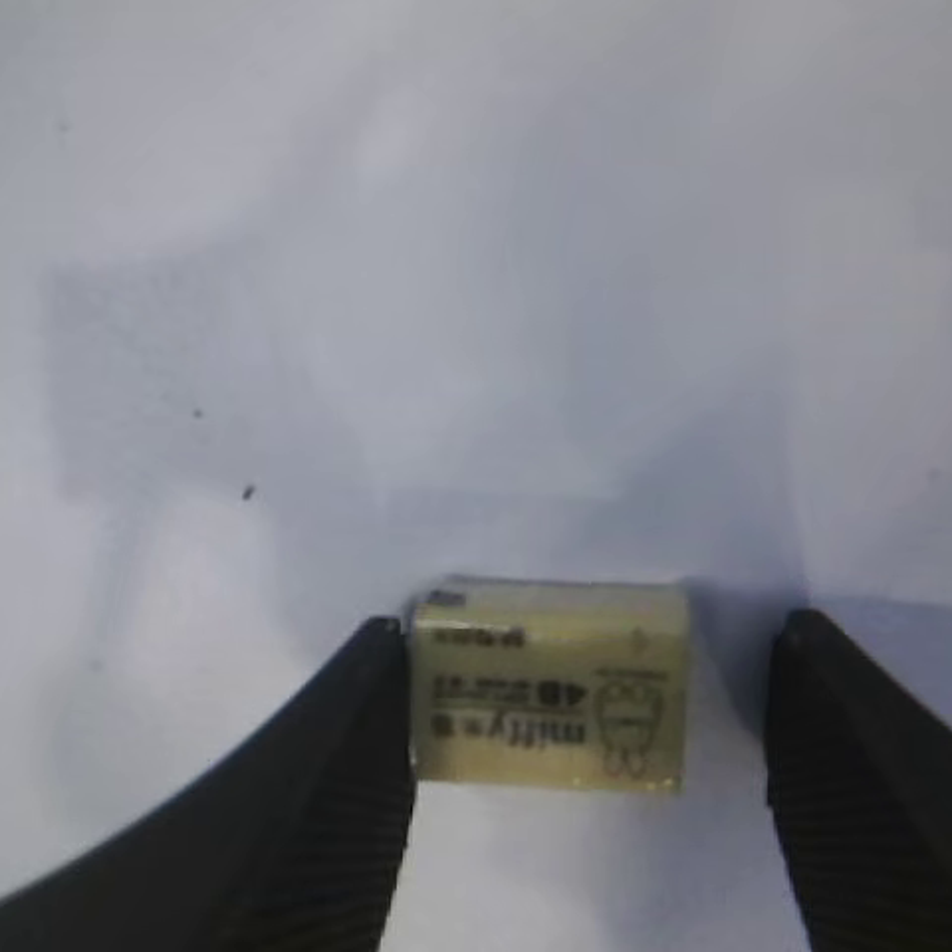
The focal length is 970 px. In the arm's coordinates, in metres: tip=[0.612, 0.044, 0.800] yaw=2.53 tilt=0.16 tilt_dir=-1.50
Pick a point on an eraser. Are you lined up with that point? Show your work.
Eraser: at (546, 711)
Where the gripper would land: (585, 642)
Offset right in the picture: about -0.004 m
Offset up in the picture: about -0.003 m
Picture right, in the arm's axes = (cos(yaw), sin(yaw)) = (cos(2.53), sin(2.53)) = (-0.819, 0.574)
Picture up, in the arm's axes = (-sin(yaw), cos(yaw)) = (-0.574, -0.819)
Move = offset right * picture right + offset up * picture up = -0.004 * (-0.819, 0.574) + (-0.003) * (-0.574, -0.819) = (0.005, 0.000) m
New position = tip + move = (0.612, 0.044) + (0.005, 0.000) = (0.617, 0.044) m
Distance to move = sqrt(0.005^2 + 0.000^2) = 0.005 m
Lined up (within 0.02 m)? 0.005 < 0.02, so yes
